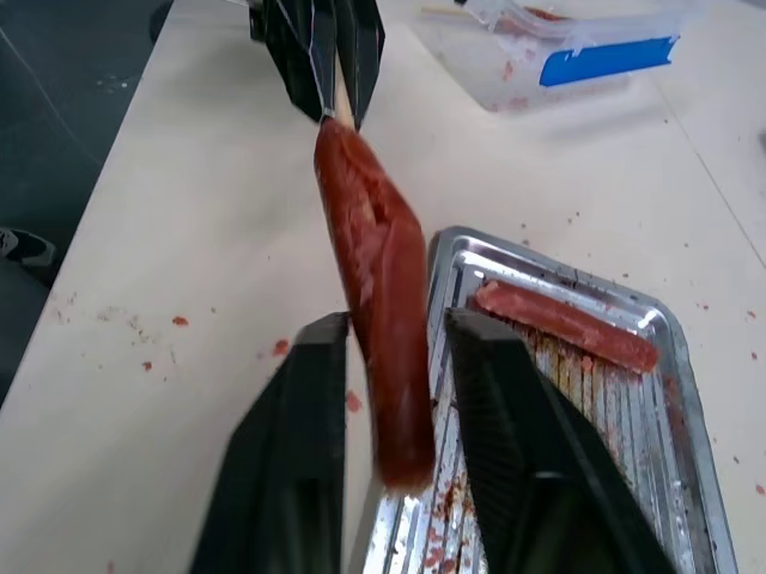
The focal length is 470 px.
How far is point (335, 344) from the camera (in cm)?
8.7
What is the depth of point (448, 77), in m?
0.333
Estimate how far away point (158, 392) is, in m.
0.169
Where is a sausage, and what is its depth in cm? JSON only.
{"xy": [376, 236], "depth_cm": 9.4}
